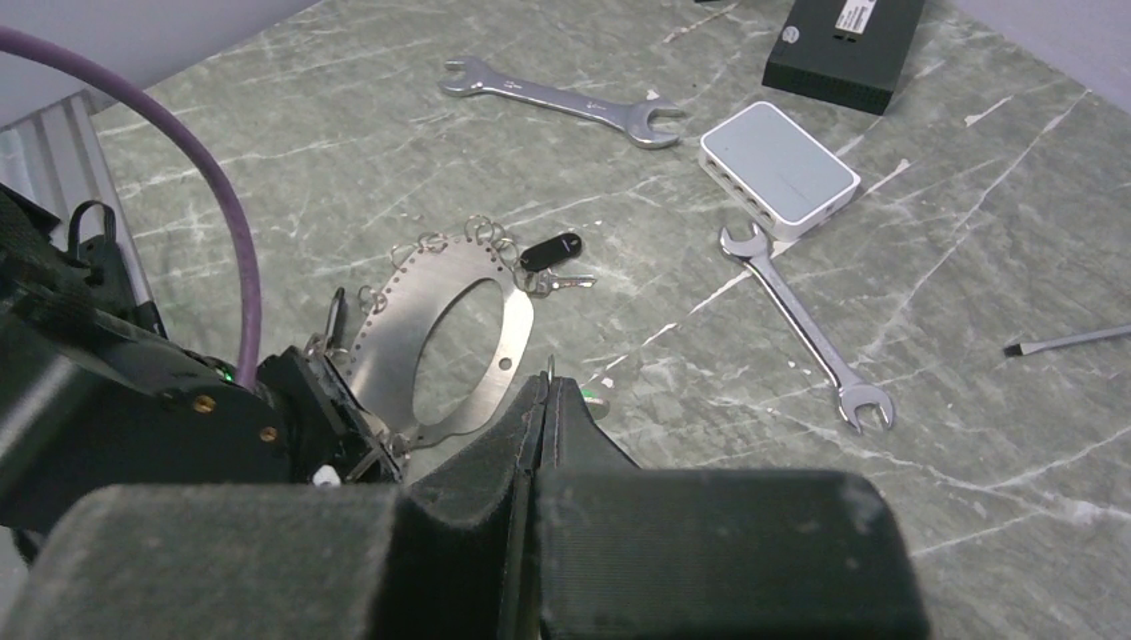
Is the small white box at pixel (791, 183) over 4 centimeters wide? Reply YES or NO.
YES.

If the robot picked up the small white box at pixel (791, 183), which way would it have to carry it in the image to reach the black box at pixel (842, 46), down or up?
Up.

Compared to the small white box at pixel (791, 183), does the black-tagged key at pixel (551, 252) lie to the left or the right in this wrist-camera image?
Left.

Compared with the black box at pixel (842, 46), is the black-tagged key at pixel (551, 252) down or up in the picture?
Down.

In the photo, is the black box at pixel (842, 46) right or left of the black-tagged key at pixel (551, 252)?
Right.

